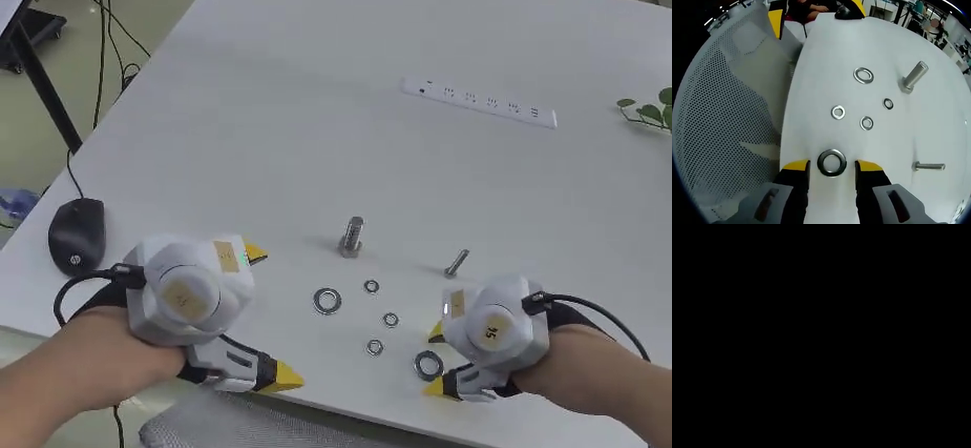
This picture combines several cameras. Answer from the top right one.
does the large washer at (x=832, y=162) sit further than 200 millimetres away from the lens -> No
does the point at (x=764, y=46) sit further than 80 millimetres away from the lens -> Yes
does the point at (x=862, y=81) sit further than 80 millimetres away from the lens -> Yes
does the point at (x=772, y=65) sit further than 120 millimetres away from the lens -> Yes
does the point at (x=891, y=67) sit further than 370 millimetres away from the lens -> No
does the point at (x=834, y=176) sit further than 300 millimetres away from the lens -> No
